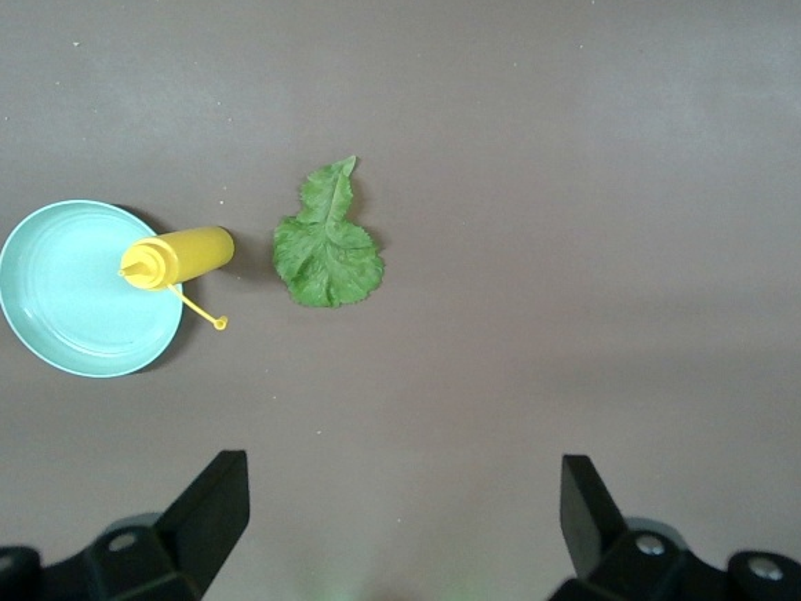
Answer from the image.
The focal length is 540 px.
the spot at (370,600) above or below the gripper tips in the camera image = below
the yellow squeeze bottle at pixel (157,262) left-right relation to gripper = left
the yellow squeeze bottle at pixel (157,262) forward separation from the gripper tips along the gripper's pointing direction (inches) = 12
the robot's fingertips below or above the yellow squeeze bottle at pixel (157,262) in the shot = below
